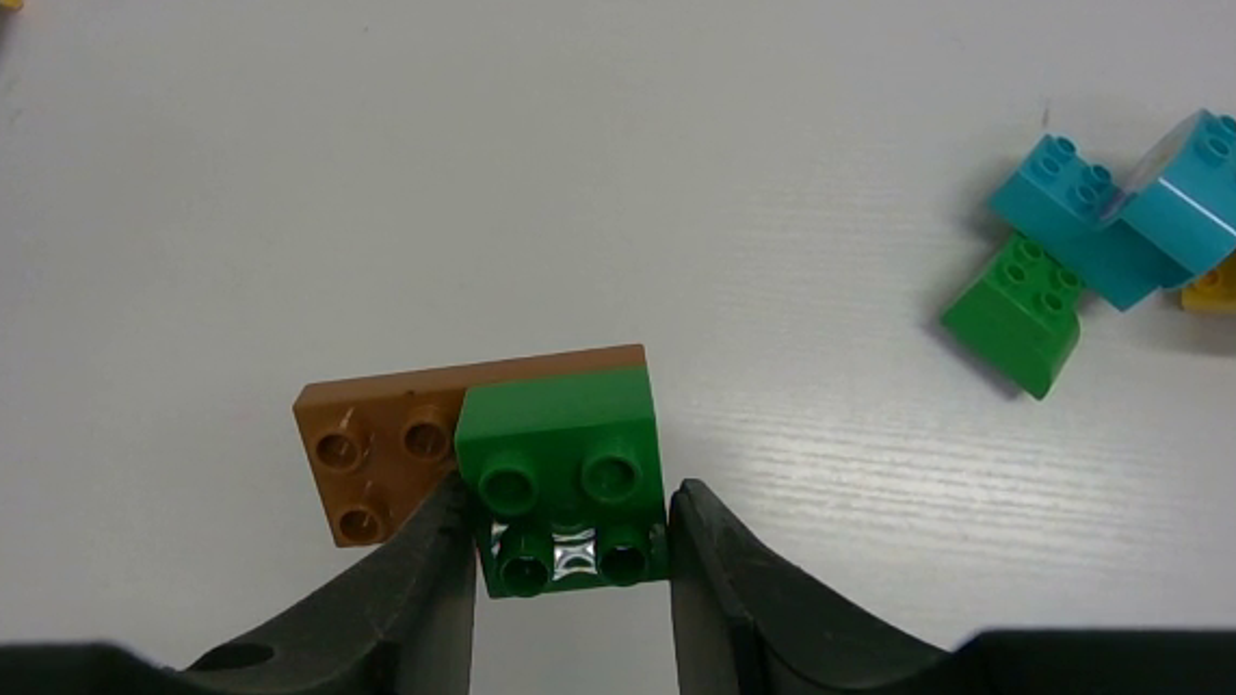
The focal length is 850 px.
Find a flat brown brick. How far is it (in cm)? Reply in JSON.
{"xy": [384, 455], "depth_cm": 14.7}
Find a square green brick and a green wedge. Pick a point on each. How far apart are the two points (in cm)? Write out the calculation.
Square green brick: at (566, 455), depth ≈ 13.1 cm
Green wedge: at (1011, 319), depth ≈ 29.8 cm
Offset across the image ≈ 15.6 cm
Depth offset = 29.8 - 13.1 = 16.7 cm
Distance = √(offset across the image² + depth offset²) = √(15.6² + 16.7²) = 22.9 cm
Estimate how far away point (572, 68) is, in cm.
36.5
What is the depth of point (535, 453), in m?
0.131
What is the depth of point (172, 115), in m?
0.387
